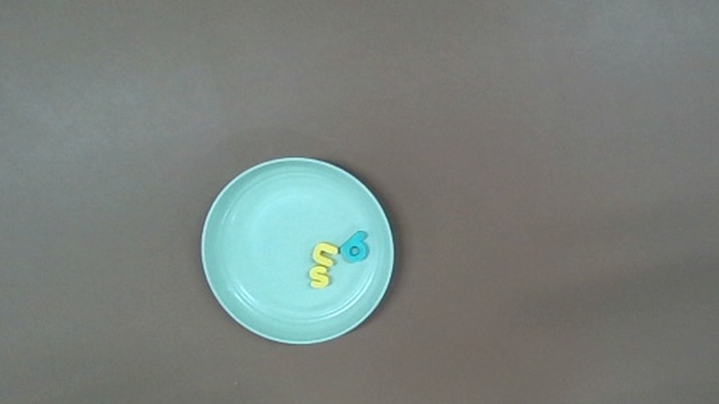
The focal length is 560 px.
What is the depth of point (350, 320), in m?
0.600
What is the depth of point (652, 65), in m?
0.574
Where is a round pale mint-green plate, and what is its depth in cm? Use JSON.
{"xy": [290, 205], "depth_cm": 58.8}
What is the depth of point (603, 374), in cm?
64.5
